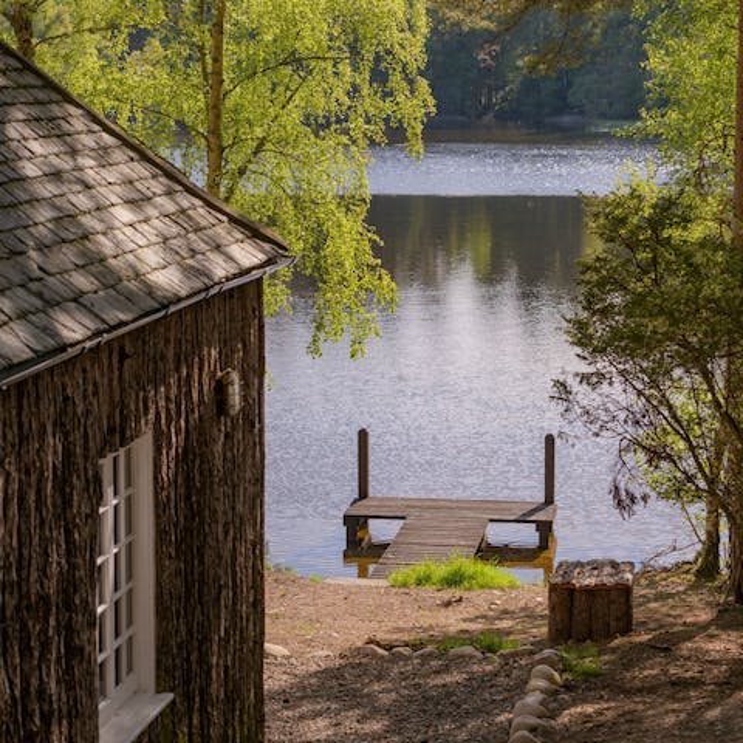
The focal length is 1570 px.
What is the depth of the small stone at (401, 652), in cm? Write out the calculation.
Opposite edges: (390, 652), (412, 652)
True size ≈ 20.6 cm
Size in pixels = 412 − 390 = 22 px
Distance from the camera = focal length × true size ÷ size in pixels = 1570 × 20.6 ÷ 22 = 1470.1 cm
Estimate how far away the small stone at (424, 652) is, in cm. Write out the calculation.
Opposite edges: (414, 657), (438, 651)
True size ≈ 21.9 cm
Size in pixels = √((438 − 414)² + (657 − 651)²) = 25 px
Distance from the camera = focal length × true size ÷ size in pixels = 1570 × 21.9 ÷ 25 = 1375.3 cm
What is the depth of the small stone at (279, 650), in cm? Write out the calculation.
Opposite edges: (263, 647), (291, 655)
True size ≈ 26.0 cm
Size in pixels = √((291 − 263)² + (655 − 647)²) = 29 px
Distance from the camera = focal length × true size ÷ size in pixels = 1570 × 26.0 ÷ 29 = 1407.6 cm
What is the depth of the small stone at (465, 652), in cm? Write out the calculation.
Opposite edges: (448, 652), (482, 654)
True size ≈ 29.7 cm
Size in pixels = √((482 − 448)² + (654 − 652)²) = 34 px
Distance from the camera = focal length × true size ÷ size in pixels = 1570 × 29.7 ÷ 34 = 1371.4 cm
